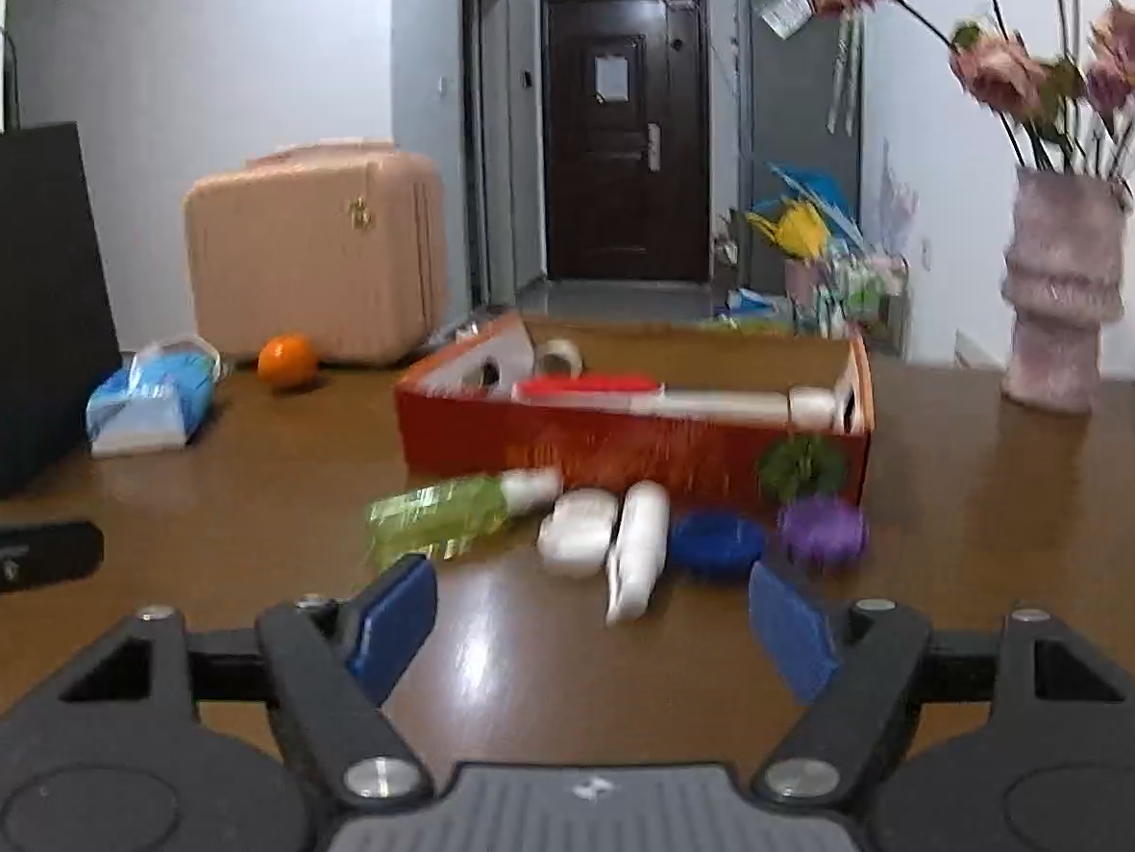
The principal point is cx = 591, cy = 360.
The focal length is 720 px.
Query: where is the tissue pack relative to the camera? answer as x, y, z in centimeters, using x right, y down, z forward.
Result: (-39.6, -0.2, 55.5)
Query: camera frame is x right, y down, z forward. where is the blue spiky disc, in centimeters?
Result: (6.7, 7.8, 38.1)
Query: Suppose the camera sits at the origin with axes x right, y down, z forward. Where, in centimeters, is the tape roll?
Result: (-3.7, -3.7, 68.2)
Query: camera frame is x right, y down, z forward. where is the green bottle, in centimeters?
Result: (-8.7, 6.9, 42.2)
